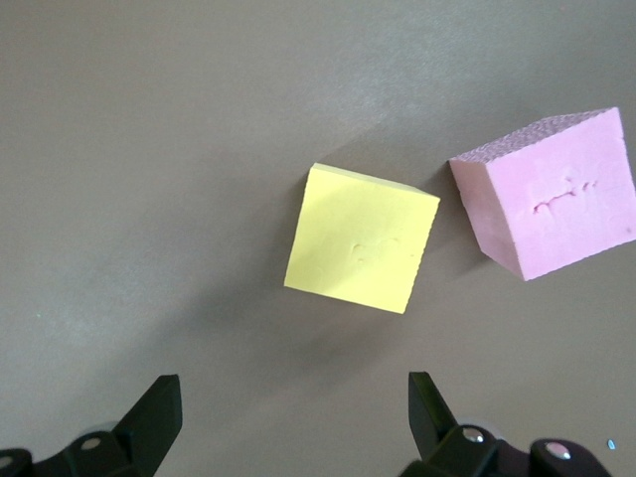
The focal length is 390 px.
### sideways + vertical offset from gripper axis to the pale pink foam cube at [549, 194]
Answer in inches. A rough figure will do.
It's 5 in right and 3 in up in the gripper's frame.

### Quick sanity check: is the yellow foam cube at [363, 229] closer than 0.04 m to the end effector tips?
nope

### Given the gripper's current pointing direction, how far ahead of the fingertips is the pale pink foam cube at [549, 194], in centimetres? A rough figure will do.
Around 2 cm to go.

